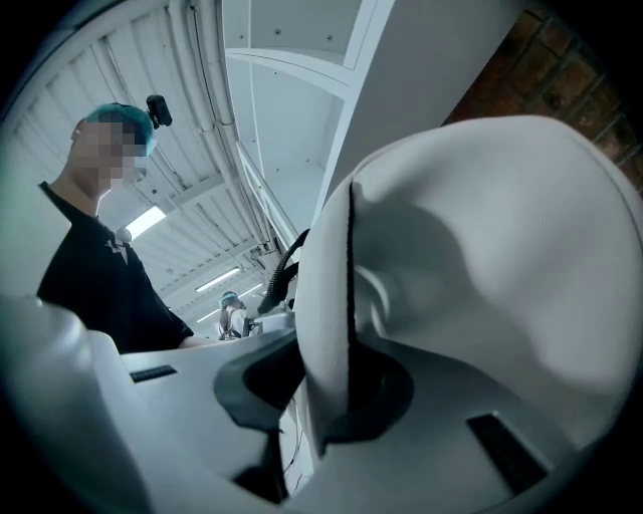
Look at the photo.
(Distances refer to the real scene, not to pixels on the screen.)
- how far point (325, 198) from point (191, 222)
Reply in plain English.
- Roughly 2.69 metres in a straight line.
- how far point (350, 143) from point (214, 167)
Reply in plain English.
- Roughly 2.10 metres in a straight line.
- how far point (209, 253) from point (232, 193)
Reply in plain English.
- Roughly 2.07 metres in a straight line.
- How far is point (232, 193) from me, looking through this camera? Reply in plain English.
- Close to 1.56 metres.
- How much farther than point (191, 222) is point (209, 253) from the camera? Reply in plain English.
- Just about 0.96 metres.
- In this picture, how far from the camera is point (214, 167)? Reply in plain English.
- I'd say 1.49 metres.
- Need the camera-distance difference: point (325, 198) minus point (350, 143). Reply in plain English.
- Around 0.08 metres, I think.
